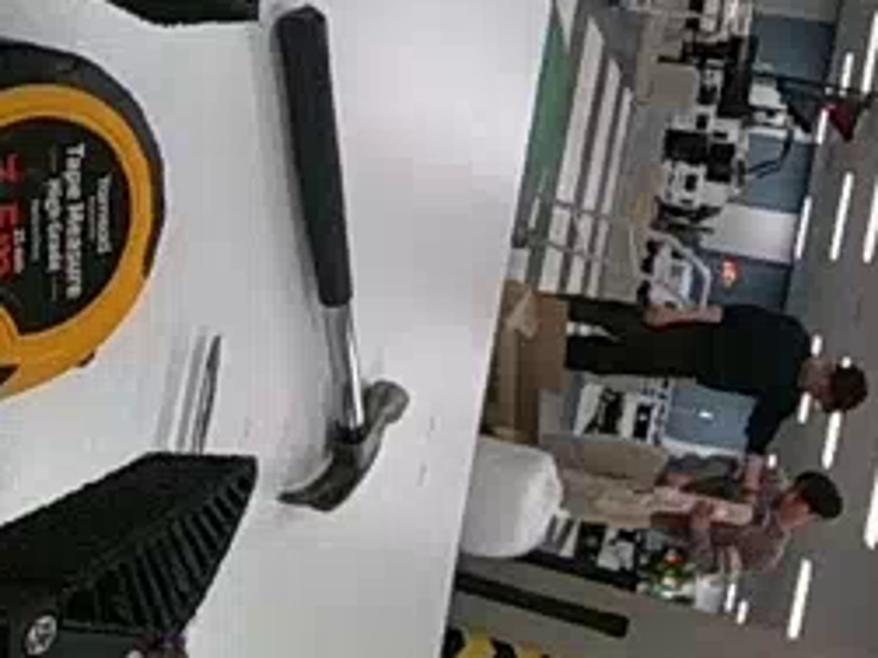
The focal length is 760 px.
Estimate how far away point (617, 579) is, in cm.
291.1
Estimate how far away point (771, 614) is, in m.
9.794
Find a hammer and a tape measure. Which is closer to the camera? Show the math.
Hammer: pixel (376, 404), depth ≈ 43.0 cm
Tape measure: pixel (36, 162), depth ≈ 15.5 cm
Comparison: 15.5 < 43.0
Closer to the camera: tape measure
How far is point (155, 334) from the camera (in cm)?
26.0
